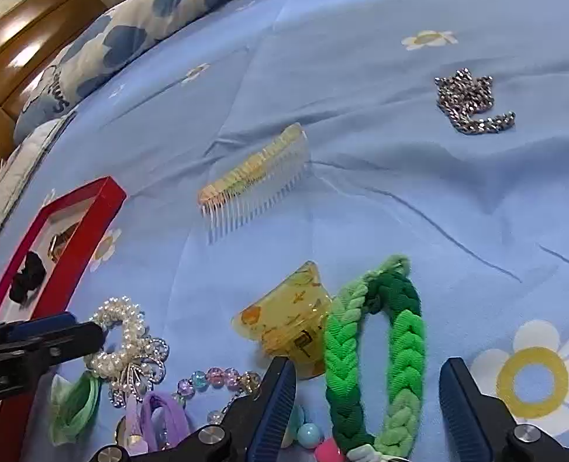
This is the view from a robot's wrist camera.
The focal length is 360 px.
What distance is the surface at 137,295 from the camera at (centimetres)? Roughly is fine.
About 23 centimetres
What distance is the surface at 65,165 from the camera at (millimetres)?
About 576 millimetres
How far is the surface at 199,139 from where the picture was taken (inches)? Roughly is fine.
About 13 inches
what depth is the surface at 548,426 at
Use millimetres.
About 77 millimetres
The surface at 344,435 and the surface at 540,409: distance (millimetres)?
About 67 millimetres
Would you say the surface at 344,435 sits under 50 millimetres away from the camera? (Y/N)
N
